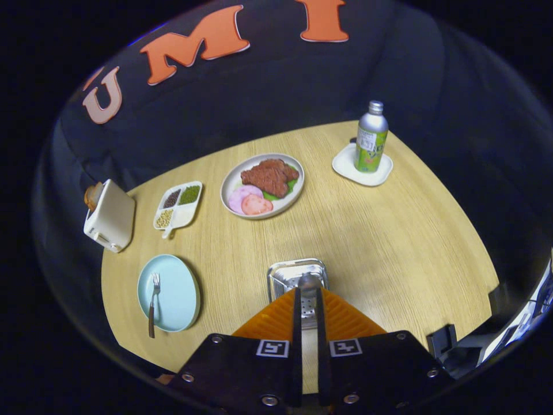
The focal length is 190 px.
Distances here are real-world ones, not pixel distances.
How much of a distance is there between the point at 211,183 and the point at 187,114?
12.71 inches

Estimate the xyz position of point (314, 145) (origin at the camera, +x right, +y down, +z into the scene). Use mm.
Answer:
(100, -200, 495)

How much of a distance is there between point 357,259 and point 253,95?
0.61 m

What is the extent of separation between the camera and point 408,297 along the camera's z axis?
21.5 centimetres

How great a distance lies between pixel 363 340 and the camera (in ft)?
0.19

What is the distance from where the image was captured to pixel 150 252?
423 millimetres

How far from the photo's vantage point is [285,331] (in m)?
0.08

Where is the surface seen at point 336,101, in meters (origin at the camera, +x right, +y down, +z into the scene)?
(0.191, -0.435, 0.542)

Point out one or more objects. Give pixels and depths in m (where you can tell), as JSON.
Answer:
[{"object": "spoon", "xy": [309, 283]}, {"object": "light blue plate", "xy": [175, 288], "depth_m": 0.336}, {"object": "shiny cutlery holder", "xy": [283, 276]}, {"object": "fork", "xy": [153, 303]}, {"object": "white coaster", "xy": [349, 165], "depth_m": 0.410}, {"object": "white toaster", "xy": [109, 216]}]

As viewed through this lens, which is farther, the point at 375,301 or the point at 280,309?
the point at 375,301

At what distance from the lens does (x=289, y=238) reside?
1.139ft

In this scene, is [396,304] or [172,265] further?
[172,265]

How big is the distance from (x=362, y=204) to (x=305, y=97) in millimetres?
466

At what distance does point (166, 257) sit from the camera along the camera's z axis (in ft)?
1.20

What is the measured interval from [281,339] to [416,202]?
0.39 metres

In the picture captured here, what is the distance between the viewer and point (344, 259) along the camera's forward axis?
0.29m

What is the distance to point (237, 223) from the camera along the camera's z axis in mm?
404

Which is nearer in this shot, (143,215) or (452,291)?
(452,291)
